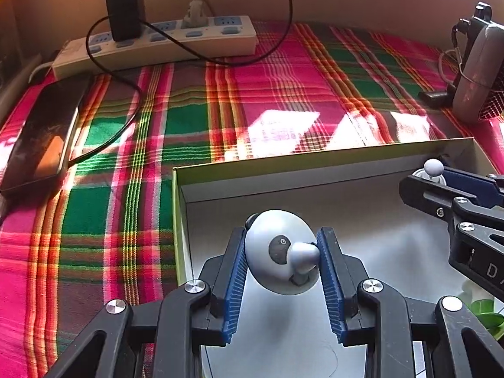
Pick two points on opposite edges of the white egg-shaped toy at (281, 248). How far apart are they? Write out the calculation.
Real size ≈ 3.7 cm
Opposite edges: (281, 210), (281, 294)
Size in the image = 294 − 210 = 84 px
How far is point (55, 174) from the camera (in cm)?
14.2
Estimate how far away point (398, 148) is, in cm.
17.3
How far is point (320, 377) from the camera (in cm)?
10.6
